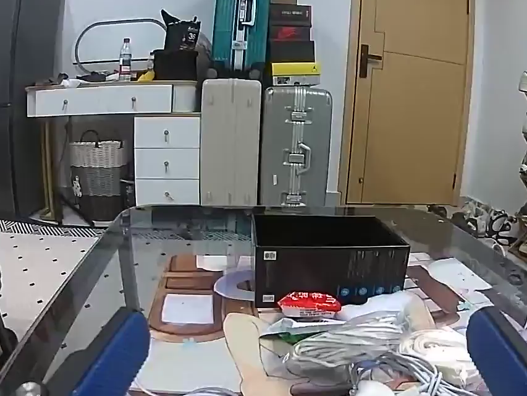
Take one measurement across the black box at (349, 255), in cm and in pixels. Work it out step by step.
Physical size ≈ 17.7 cm
Endpoints: (252, 261), (409, 252)
Apparent size = sqrt((409 - 252)^2 + (261 - 252)^2) = 157 px
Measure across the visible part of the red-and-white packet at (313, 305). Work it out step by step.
Physical size ≈ 6.3 cm
Endpoints: (277, 304), (341, 306)
Apparent size = sqrt((341 - 277)^2 + (306 - 304)^2) = 64 px
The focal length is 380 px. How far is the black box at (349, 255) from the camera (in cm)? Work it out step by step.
Depth = focal length * physical size / apparent size = 380 * 17.7 / 157 = 42.8 cm
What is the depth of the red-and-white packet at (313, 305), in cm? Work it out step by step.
Depth = focal length * physical size / apparent size = 380 * 6.3 / 64 = 37.4 cm
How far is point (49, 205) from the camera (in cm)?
184.2
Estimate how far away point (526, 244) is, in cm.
174.3
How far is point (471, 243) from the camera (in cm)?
67.1
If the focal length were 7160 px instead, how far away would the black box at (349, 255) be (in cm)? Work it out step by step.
Depth = focal length * physical size / apparent size = 7160 * 17.7 / 157 = 807.2 cm
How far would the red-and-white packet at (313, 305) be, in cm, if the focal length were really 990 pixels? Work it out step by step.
Depth = focal length * physical size / apparent size = 990 * 6.3 / 64 = 97.5 cm
